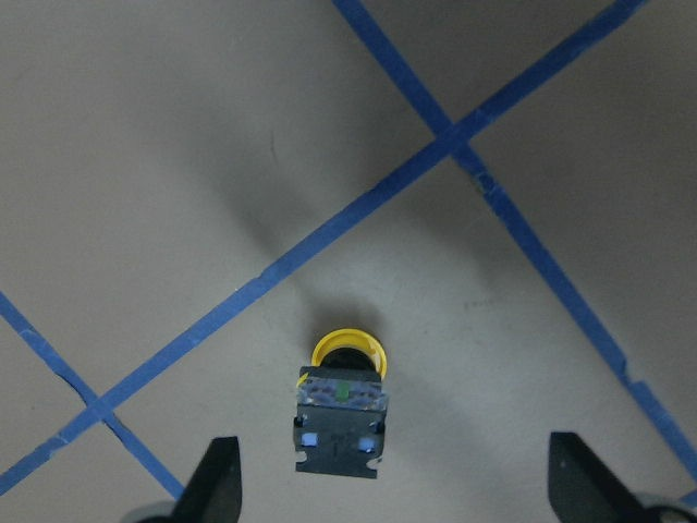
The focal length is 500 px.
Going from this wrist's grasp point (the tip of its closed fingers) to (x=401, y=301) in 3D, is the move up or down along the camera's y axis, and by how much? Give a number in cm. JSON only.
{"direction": "up", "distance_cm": 3.8}

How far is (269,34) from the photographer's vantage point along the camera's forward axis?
0.235 metres

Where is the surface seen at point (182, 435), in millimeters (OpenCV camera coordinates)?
(-95, 96, 283)

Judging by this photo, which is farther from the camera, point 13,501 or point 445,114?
point 13,501

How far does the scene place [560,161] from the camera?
24.0cm

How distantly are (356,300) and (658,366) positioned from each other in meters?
0.159

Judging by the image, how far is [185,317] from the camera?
0.268 metres

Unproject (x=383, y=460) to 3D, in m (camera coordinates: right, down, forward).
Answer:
(0.018, 0.109, 0.281)

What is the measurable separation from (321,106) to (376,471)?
0.164 metres

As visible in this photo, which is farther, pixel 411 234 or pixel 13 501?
pixel 13 501

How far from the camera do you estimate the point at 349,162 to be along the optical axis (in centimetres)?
24.6

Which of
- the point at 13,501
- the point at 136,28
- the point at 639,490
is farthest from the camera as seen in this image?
the point at 13,501

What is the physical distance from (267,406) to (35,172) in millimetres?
170

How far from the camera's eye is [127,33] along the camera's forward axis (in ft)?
0.781

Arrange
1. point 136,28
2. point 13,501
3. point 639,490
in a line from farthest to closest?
point 13,501 > point 639,490 > point 136,28

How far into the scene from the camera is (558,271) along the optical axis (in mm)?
252

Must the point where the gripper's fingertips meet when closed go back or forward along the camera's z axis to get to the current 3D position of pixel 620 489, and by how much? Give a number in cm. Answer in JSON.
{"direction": "back", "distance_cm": 4.8}

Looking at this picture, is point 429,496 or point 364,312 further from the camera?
point 429,496

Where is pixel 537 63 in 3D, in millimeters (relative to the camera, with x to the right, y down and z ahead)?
(85, -91, 231)

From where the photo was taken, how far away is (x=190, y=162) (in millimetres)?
250

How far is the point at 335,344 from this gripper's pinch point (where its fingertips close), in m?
0.101

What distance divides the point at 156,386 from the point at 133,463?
0.169ft

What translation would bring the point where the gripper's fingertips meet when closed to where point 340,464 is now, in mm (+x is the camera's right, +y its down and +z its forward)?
(-17, 23, 41)

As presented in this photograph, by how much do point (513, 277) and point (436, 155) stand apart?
0.238ft

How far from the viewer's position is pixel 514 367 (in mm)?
264

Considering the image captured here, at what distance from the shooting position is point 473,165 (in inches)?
9.55

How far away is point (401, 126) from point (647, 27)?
118mm
